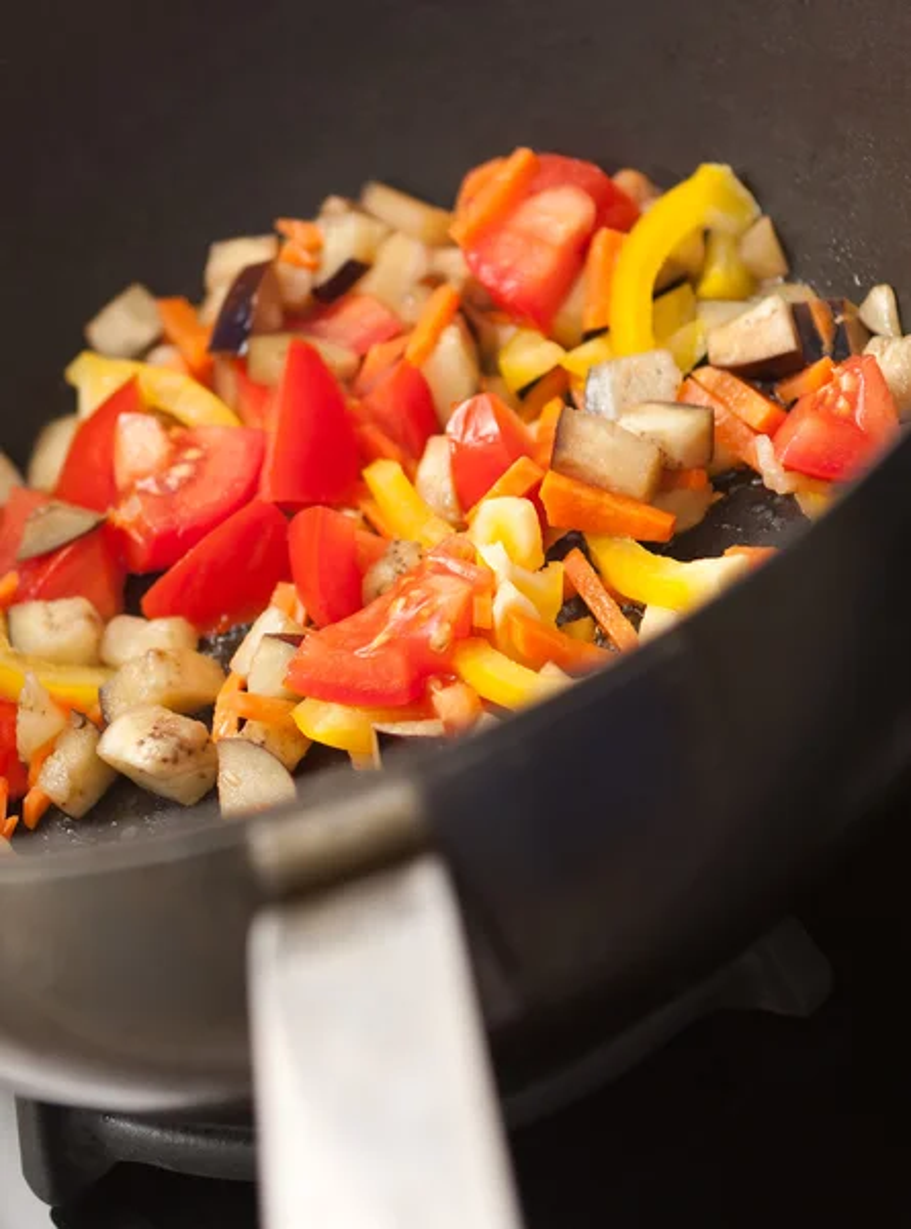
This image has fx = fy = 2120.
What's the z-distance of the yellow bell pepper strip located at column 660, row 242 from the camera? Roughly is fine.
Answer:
48 cm.
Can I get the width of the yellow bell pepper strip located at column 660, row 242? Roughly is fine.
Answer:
Close to 1 cm.
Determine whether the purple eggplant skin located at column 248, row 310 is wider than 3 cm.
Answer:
Nope
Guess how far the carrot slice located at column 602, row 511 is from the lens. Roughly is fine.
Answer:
The depth is 44 cm.
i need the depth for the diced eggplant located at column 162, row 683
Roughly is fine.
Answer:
Approximately 45 cm.
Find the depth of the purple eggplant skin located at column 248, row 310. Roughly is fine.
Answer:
Maybe 51 cm.
